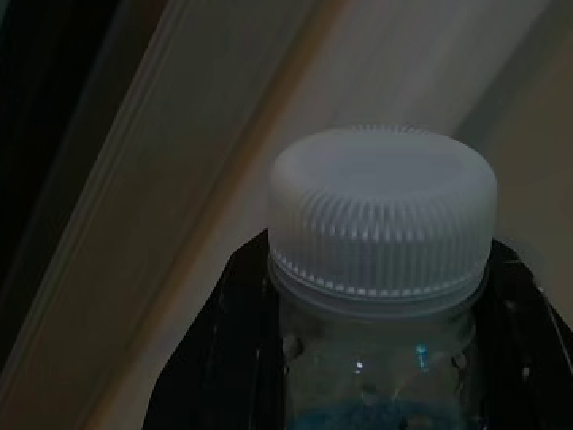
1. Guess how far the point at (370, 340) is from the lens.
7.3 cm
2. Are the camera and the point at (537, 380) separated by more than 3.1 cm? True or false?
true
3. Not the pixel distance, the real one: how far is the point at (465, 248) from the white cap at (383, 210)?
1.1 cm
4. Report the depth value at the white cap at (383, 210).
6.8 cm
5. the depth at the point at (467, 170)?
7.6 cm
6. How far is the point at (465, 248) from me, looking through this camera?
7.2 cm
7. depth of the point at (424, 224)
6.8 cm
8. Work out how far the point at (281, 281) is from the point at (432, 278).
1.8 cm
